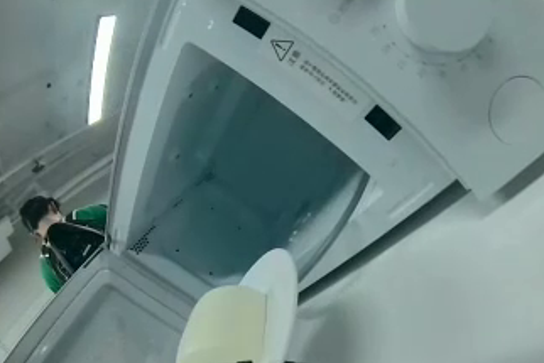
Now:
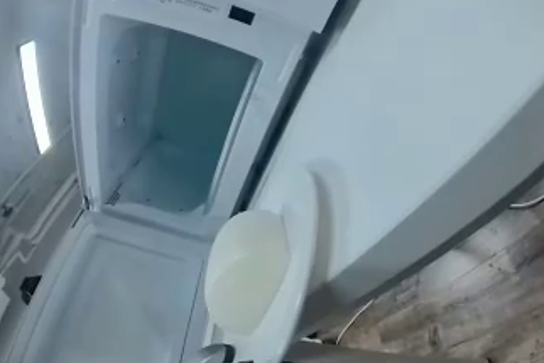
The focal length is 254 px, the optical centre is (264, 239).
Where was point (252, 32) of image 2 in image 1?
[385, 149]
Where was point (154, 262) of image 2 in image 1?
[164, 334]
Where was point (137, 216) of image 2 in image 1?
[158, 273]
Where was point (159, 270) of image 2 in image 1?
[167, 346]
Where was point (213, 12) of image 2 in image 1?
[346, 103]
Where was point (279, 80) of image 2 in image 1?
[391, 216]
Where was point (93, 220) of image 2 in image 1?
[110, 266]
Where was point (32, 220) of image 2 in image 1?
[60, 183]
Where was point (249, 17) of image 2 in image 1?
[391, 129]
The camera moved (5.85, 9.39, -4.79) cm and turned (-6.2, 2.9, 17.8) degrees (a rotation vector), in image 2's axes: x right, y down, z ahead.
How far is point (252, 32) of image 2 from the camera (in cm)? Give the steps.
Match in image 1: (385, 149)
Lens distortion: too large to triangulate
Depth ≈ 19.6 cm
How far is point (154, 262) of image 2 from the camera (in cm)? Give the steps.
Match in image 1: (164, 334)
Lens distortion: too large to triangulate
Depth ≈ 36.7 cm
